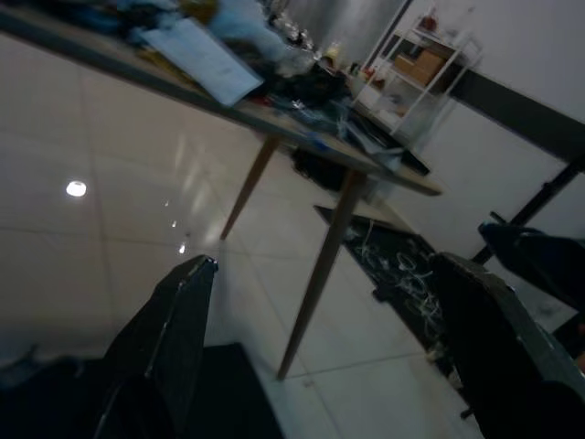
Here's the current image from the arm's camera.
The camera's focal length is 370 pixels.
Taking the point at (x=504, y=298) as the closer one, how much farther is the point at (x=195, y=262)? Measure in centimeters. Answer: 2 centimetres
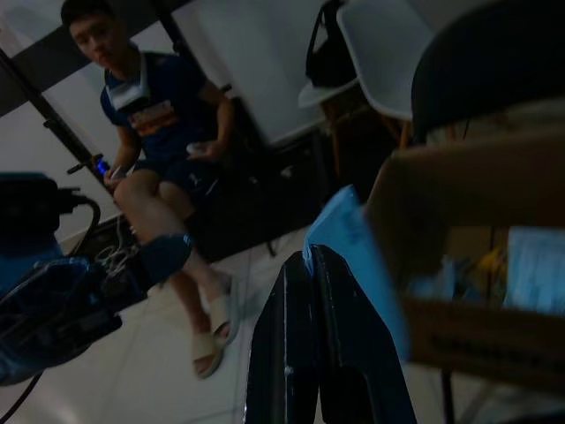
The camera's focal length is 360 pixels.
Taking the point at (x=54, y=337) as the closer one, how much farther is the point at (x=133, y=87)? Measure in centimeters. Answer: 109 centimetres
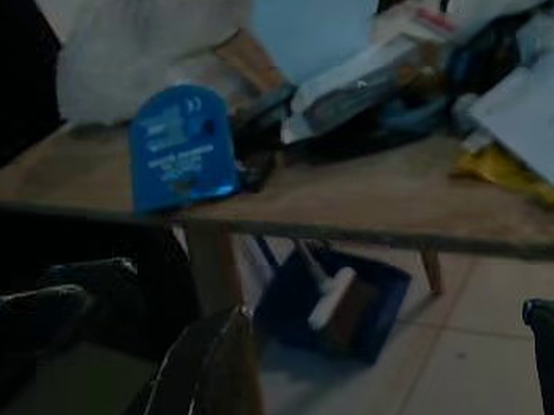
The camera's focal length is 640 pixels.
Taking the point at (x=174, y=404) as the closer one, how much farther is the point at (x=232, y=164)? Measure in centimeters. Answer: 34 centimetres
